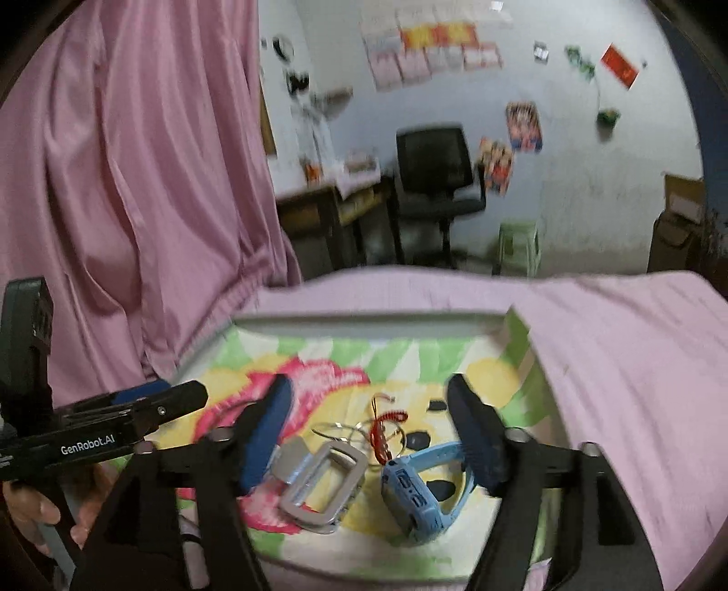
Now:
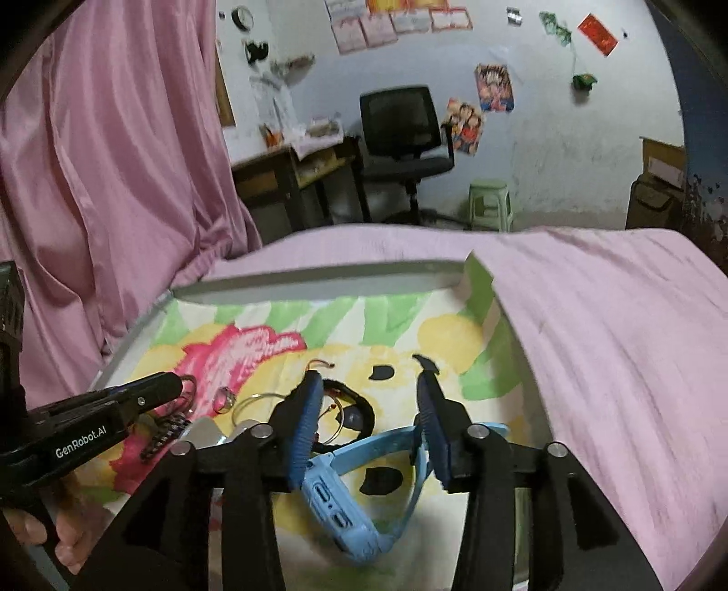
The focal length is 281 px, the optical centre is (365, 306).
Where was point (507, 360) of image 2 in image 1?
[538, 398]
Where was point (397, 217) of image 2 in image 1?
[430, 255]
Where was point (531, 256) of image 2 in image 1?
[559, 304]
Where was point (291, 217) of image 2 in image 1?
[331, 252]
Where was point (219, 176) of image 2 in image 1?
[264, 207]
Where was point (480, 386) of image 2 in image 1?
[516, 418]
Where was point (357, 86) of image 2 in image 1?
[393, 122]
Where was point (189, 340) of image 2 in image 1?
[251, 367]
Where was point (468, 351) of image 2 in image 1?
[507, 389]
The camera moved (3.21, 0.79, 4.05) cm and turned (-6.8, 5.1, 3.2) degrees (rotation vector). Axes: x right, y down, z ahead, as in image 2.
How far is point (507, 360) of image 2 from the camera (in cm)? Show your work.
Same point in image 1: (538, 398)
Lens distortion: too large to triangulate
Estimated depth ≈ 16.2 cm
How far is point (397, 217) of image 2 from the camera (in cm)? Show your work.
Same point in image 1: (430, 255)
Lens distortion: small
Without the rotation = (430, 255) rotated by (6.8, -5.1, -3.2) degrees = (402, 218)
Parallax in x = 402 − 397 = 5 px, too small to triangulate
Estimated depth ≈ 185.6 cm
